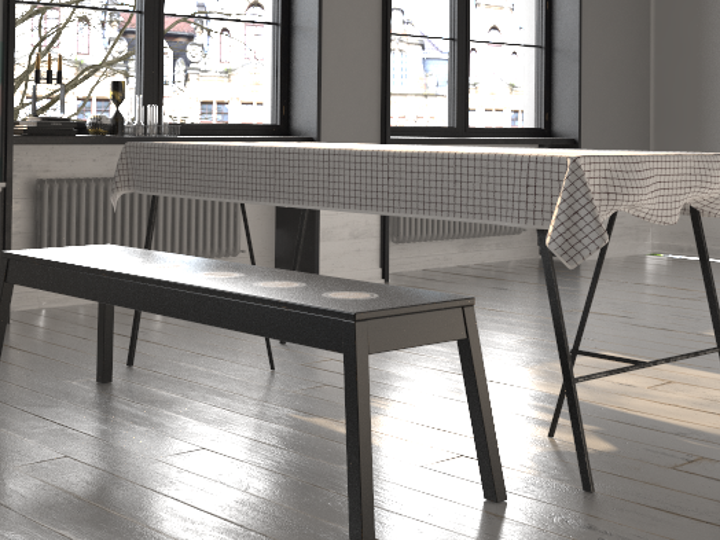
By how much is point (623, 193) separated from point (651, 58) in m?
5.86

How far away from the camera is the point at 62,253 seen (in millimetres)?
3634

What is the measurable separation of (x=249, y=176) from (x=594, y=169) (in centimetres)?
119

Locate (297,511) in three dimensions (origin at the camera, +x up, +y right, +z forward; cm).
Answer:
(-52, -14, 277)

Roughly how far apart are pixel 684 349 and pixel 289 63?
2635 mm

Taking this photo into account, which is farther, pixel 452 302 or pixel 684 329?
pixel 684 329

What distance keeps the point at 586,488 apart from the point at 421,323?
0.59 meters

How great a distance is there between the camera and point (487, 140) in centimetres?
731

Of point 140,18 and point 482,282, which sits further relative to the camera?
point 482,282

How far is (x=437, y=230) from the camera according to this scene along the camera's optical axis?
7.38 metres

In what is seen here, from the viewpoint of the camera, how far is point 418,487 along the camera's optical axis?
2975 mm

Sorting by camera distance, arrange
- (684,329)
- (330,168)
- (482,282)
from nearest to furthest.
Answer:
(330,168) < (684,329) < (482,282)

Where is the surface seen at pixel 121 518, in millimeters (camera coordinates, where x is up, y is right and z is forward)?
(-528, -513, 2688)

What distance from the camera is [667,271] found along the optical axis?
24.7ft

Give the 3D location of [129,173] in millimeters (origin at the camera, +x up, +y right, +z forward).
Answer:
(329, -795, 4166)

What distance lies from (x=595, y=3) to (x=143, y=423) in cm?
544

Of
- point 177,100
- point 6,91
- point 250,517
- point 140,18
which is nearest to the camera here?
point 250,517

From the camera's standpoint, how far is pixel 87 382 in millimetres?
4034

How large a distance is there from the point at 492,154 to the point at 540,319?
2623mm

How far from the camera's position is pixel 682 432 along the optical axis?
3570 millimetres

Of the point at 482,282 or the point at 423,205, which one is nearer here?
the point at 423,205

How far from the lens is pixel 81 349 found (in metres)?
4.60

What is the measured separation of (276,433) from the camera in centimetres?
344
